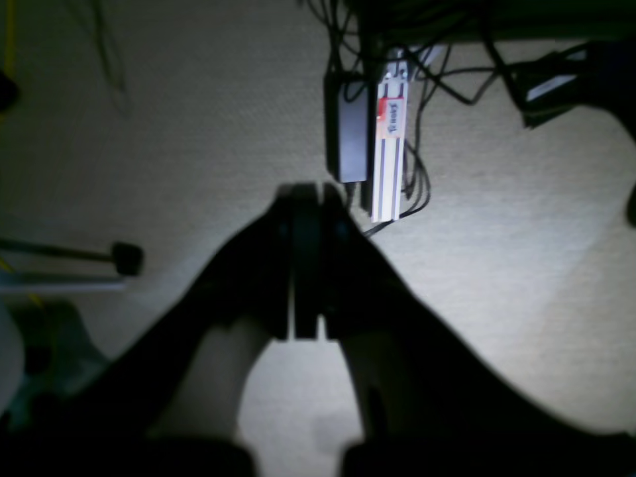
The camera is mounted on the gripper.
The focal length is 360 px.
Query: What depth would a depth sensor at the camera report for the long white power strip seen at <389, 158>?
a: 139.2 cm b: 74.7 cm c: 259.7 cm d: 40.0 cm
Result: b
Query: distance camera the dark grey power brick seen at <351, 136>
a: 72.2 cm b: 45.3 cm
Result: a
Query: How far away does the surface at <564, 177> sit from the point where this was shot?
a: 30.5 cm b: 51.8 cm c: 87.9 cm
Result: c
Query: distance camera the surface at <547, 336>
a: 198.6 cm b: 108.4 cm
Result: b
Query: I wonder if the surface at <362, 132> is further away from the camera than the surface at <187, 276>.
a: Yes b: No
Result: b
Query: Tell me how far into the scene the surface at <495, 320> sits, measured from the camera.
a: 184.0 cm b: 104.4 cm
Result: b
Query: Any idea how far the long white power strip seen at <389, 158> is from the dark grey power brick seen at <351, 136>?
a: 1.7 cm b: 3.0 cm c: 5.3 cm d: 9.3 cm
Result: d
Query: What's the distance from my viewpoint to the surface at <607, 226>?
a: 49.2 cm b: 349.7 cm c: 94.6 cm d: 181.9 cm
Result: c
